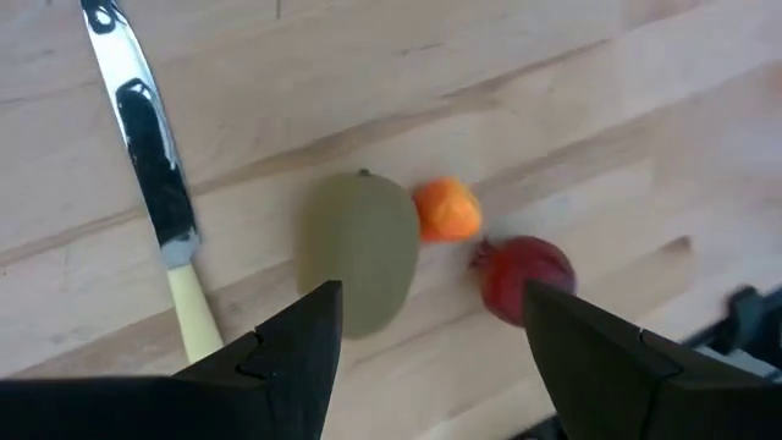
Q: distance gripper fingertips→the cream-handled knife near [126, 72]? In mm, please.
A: The gap is 136 mm.
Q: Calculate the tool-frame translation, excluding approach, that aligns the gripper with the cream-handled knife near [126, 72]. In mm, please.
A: You'd move 109 mm to the left and 59 mm up.
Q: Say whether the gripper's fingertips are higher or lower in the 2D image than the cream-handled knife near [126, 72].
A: The gripper's fingertips are lower in the 2D image.
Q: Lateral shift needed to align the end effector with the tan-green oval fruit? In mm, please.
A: That's 24 mm to the left.
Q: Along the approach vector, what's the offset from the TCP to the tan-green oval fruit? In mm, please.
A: That'd be 39 mm.
